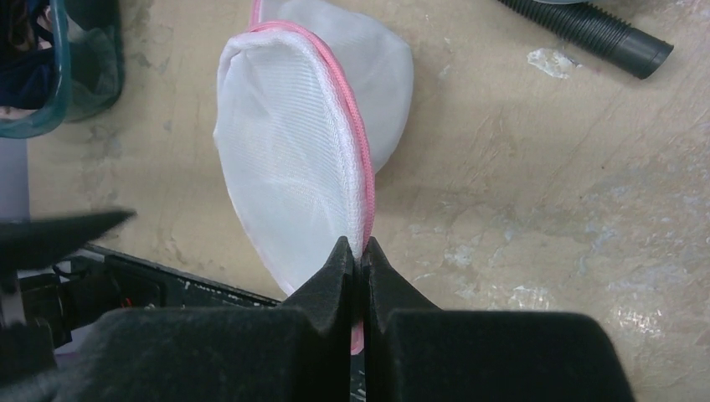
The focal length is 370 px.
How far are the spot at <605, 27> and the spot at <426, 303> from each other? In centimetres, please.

24.7 cm.

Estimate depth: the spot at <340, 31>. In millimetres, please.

287 mm.

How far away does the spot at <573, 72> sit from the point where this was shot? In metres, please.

0.260 m.

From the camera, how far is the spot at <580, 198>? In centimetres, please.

26.5 cm.

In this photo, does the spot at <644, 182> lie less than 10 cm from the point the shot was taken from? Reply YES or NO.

NO.

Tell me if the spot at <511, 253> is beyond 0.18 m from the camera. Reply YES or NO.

YES.

